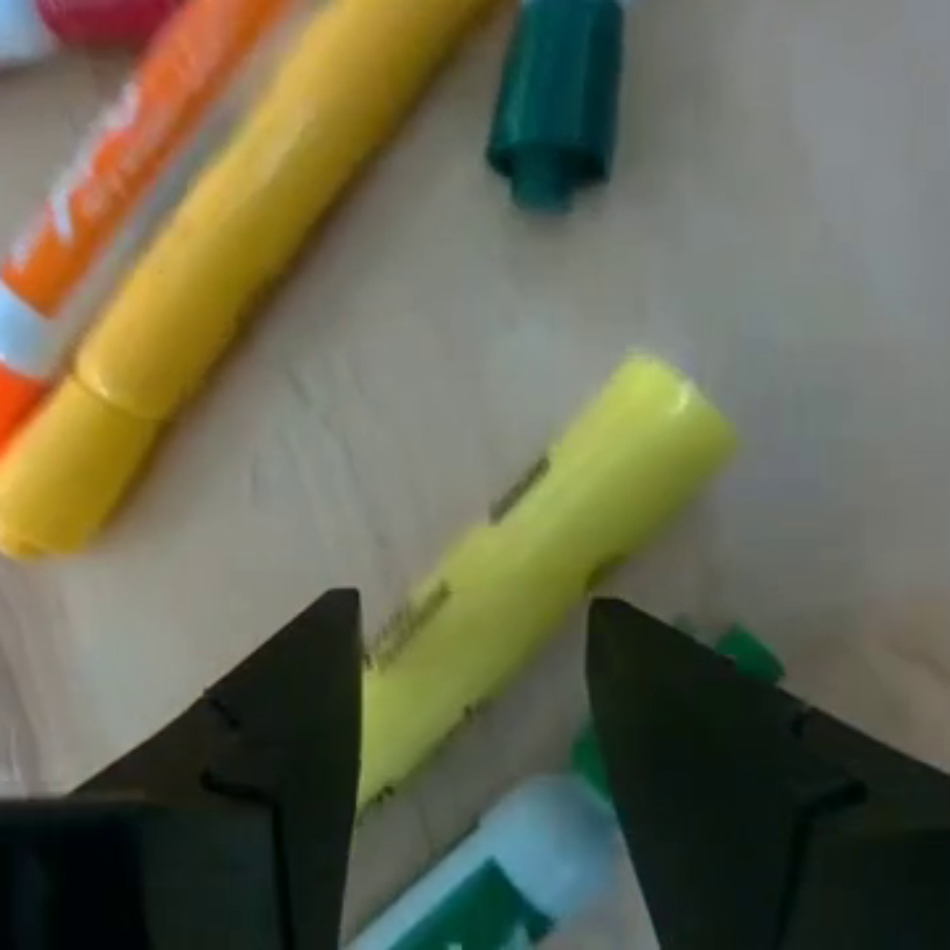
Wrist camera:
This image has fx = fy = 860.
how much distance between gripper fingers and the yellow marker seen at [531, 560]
1.2 centimetres

